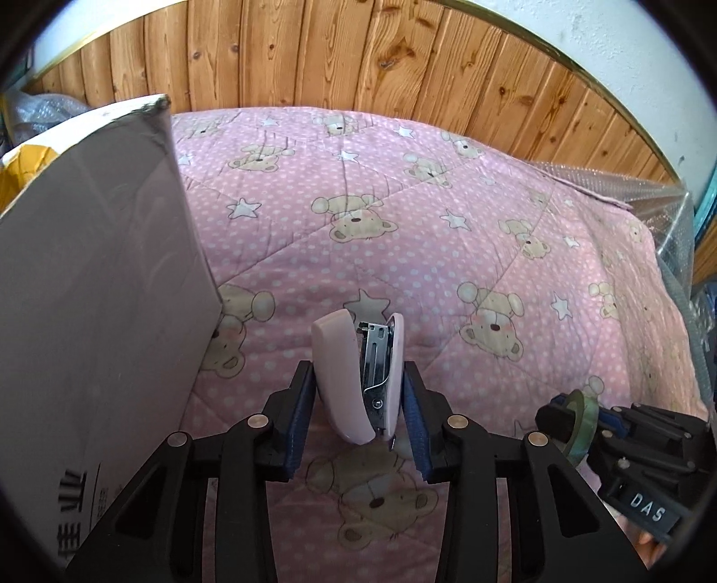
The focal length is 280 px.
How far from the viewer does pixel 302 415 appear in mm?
87

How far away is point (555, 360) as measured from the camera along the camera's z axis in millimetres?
164

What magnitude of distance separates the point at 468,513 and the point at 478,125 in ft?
1.57

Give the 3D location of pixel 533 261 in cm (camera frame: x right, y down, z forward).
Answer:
(16.9, -3.4, 22.2)

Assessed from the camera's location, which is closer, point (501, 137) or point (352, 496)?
point (352, 496)

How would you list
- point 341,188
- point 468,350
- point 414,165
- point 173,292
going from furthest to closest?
point 414,165 > point 341,188 > point 468,350 > point 173,292

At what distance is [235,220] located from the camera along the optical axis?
18.9cm

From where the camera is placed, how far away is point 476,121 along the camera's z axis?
0.35 m

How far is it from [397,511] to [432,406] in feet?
0.23

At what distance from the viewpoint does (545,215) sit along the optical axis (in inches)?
11.14

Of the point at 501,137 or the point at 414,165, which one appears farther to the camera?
the point at 501,137

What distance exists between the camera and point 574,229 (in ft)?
0.92

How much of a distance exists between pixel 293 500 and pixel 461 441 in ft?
0.28

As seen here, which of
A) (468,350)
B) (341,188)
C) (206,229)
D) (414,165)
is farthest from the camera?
(414,165)

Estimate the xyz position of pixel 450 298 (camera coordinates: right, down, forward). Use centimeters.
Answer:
(6.4, 0.0, 18.0)

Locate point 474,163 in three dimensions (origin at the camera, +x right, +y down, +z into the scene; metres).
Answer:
(0.161, -0.181, 0.317)

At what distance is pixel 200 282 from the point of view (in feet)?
0.35

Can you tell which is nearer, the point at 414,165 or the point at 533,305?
the point at 533,305

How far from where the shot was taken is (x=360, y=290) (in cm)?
17.1

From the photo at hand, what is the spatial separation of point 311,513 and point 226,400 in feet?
0.23

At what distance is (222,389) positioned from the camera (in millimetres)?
124

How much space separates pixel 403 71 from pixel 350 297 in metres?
0.35

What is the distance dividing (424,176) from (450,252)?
110 millimetres
